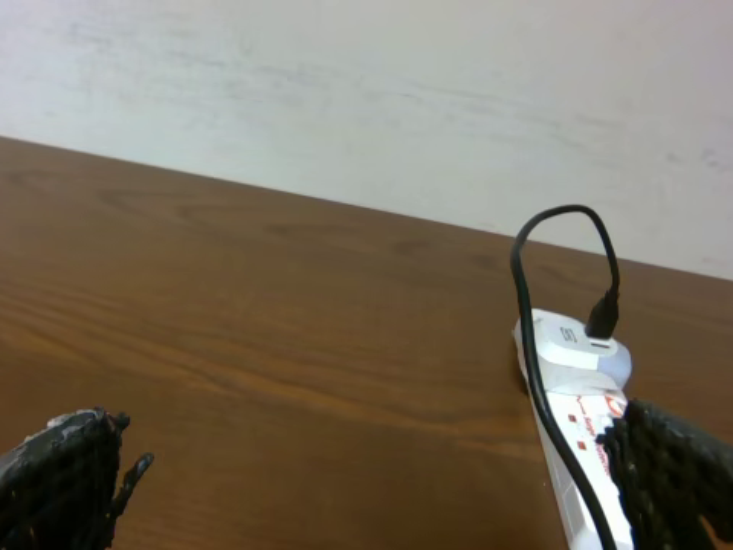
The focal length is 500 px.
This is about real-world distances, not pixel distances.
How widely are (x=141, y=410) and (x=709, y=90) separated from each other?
599 mm

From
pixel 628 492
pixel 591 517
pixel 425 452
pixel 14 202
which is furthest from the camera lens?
pixel 14 202

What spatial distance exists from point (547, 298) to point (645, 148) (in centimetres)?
21.8

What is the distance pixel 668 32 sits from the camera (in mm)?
490

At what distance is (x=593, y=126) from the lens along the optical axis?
21.32 inches

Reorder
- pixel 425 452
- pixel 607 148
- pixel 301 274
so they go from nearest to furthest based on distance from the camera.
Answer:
1. pixel 425 452
2. pixel 301 274
3. pixel 607 148

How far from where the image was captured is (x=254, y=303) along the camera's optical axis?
410 mm

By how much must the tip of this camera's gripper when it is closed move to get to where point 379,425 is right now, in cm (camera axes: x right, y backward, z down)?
(1.0, -22.1, 6.1)

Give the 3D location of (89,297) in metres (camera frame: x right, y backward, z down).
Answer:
(-0.221, -0.387, 0.018)

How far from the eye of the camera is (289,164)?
60.6cm

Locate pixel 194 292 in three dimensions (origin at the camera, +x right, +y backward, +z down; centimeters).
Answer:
(-14.4, -41.1, 1.5)

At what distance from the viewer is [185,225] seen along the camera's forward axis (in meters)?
0.509

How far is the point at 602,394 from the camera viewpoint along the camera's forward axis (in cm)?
32.4

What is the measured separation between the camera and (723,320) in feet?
1.692

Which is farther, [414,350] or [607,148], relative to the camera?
[607,148]

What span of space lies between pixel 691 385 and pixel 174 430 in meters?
0.402

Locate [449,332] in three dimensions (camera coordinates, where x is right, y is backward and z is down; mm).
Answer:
(69, -413, 47)

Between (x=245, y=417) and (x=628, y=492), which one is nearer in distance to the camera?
(x=628, y=492)

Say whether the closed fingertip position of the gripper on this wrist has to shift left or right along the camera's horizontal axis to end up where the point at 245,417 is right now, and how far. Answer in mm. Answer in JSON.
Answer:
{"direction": "left", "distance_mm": 74}

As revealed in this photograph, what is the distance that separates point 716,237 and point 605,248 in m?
0.123

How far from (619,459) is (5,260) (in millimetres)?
481

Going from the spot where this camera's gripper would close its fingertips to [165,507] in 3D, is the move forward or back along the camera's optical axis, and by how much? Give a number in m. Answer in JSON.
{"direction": "forward", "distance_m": 0.155}

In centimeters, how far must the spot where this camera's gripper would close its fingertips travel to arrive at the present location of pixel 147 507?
20.7

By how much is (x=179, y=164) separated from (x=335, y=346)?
1.248 ft

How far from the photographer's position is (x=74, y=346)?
33.9 centimetres

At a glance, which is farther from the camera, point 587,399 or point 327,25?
point 327,25

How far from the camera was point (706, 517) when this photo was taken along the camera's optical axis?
0.220 feet
